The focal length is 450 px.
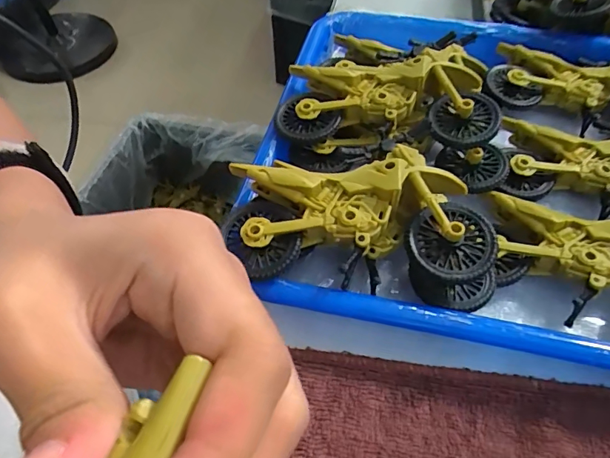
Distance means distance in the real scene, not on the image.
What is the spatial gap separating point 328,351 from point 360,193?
7.3 cm

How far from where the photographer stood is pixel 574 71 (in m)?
0.290

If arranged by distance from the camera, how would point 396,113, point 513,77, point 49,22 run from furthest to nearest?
point 49,22, point 513,77, point 396,113

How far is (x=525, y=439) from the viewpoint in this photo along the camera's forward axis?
0.600 ft

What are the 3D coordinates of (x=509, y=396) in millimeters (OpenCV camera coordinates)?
(88, 71, 194)

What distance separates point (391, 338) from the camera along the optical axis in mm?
195

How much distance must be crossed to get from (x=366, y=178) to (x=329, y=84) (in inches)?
3.39

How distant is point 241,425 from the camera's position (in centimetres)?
8.6

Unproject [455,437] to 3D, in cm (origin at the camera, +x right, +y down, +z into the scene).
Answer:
(6.2, 8.5, 18.5)

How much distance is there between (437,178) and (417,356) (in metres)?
0.080

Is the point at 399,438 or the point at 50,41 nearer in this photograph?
the point at 399,438

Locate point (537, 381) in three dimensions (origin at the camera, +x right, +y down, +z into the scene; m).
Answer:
(0.102, 0.066, 0.198)

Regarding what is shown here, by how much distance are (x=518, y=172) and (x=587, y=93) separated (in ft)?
0.283

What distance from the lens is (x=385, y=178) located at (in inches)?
7.87

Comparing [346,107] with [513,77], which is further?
[513,77]

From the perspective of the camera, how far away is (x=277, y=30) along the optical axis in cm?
143.1

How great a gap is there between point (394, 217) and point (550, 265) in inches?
3.01

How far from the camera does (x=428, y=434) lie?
18.6 centimetres

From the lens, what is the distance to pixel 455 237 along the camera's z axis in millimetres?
188

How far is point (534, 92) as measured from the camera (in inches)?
11.31

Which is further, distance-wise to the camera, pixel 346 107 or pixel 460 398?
pixel 346 107

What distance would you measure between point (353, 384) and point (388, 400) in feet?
0.052

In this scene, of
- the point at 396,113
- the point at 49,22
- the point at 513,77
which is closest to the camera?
the point at 396,113
